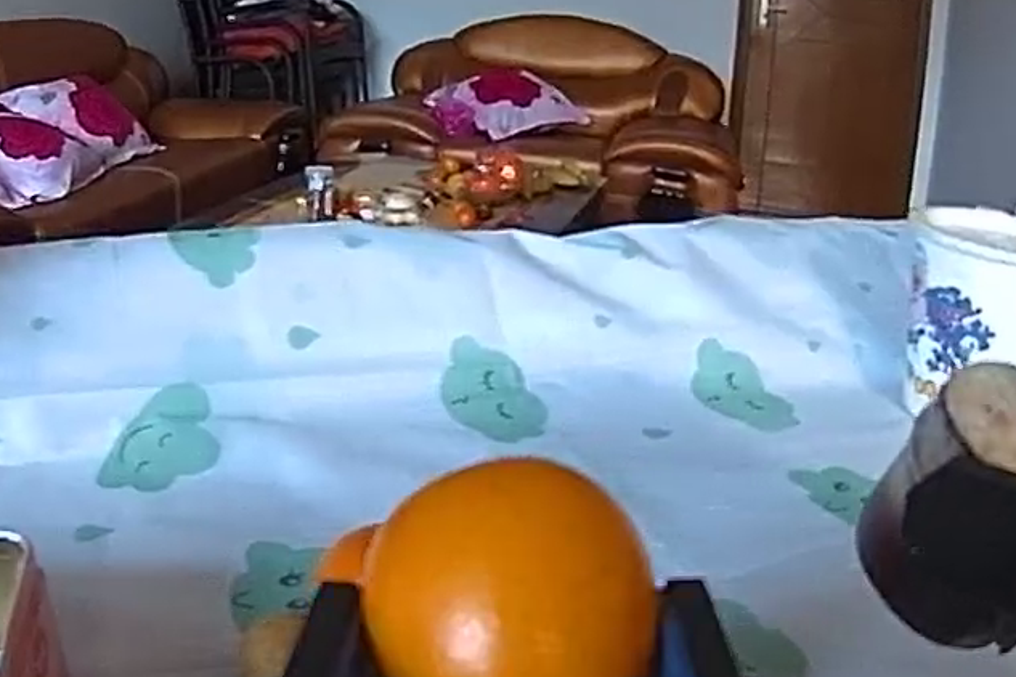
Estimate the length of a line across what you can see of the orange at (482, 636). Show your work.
Actual span ~ 3.2 cm
Opposite edges: (380, 667), (654, 586)
Span in the image = sqrt((654 - 380)**2 + (667 - 586)**2) = 286 px
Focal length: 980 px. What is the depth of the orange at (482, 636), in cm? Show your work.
Distance = focal length * actual span / span in the image = 980 * 3.2 / 286 = 11.0 cm
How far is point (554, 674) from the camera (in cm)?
9.9
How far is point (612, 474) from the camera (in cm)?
38.5
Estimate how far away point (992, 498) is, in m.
0.12
